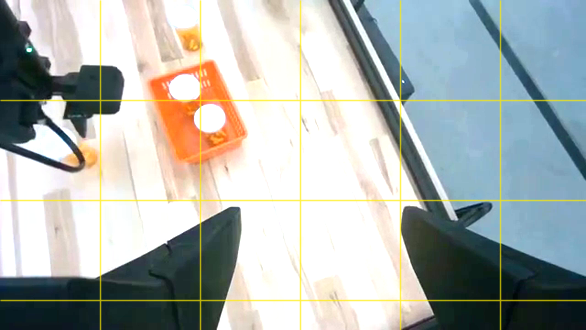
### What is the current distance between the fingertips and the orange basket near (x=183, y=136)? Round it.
45 centimetres

